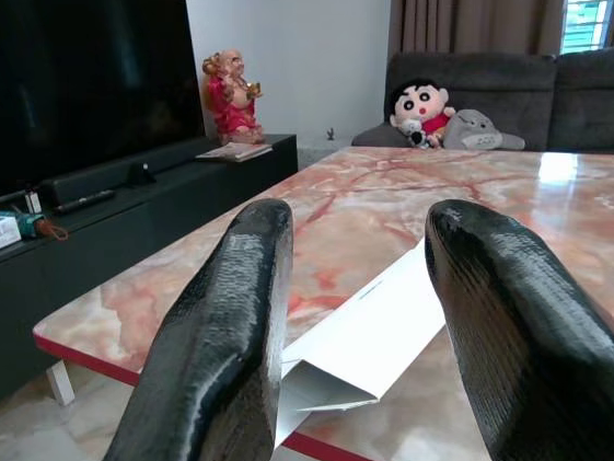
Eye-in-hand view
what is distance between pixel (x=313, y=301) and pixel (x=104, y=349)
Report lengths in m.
About 0.197 metres
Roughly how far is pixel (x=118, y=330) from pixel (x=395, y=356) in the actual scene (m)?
About 0.267 metres
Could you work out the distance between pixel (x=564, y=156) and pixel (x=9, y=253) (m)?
About 1.249 metres
